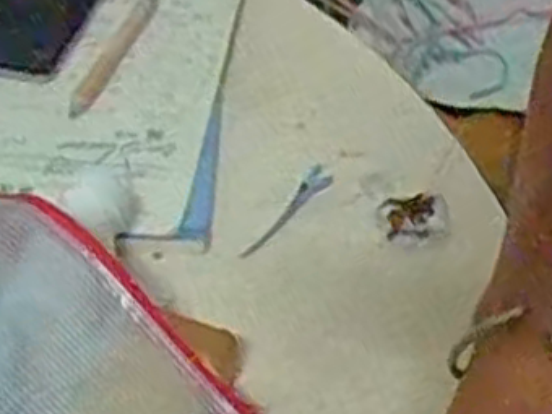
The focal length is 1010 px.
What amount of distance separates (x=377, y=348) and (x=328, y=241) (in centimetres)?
8.3

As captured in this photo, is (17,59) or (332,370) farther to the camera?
(17,59)

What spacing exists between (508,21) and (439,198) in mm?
623

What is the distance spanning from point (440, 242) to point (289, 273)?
0.089m

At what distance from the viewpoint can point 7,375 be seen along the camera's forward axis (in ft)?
1.517

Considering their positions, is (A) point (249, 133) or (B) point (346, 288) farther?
(A) point (249, 133)

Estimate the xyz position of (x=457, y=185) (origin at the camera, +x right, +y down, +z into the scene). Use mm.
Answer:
(108, -12, 600)

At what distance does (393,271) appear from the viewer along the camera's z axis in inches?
22.50

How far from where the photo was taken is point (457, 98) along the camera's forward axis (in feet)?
3.758

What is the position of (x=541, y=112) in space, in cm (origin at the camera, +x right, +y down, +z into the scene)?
(10.7, -3.8, 41.0)

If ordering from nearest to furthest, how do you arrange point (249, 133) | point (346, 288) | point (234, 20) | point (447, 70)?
1. point (346, 288)
2. point (249, 133)
3. point (234, 20)
4. point (447, 70)

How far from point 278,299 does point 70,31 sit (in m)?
0.267

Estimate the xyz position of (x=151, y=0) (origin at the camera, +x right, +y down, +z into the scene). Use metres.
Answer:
(-0.087, -0.143, 0.721)

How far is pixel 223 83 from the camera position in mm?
669

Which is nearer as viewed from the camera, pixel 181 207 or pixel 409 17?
pixel 181 207

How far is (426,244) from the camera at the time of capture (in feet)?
1.906

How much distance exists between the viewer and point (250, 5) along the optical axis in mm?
735

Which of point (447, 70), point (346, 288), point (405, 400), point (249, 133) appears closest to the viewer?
point (405, 400)

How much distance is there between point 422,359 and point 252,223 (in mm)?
134

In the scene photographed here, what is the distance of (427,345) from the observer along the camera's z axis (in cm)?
52.9

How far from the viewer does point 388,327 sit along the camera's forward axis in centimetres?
54.2

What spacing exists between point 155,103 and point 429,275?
0.695ft

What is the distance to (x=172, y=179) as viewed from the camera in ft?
1.998
